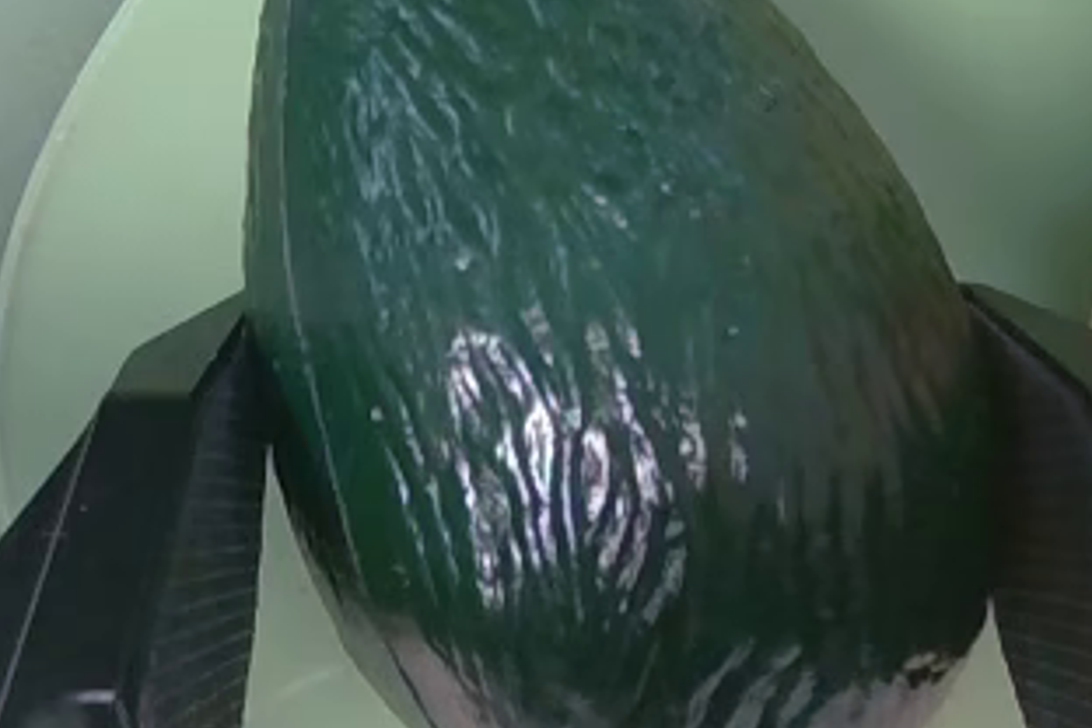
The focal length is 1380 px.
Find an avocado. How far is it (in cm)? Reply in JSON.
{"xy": [607, 306], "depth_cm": 10.6}
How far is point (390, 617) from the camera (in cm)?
11.3
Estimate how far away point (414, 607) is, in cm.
11.1
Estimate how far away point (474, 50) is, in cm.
11.4
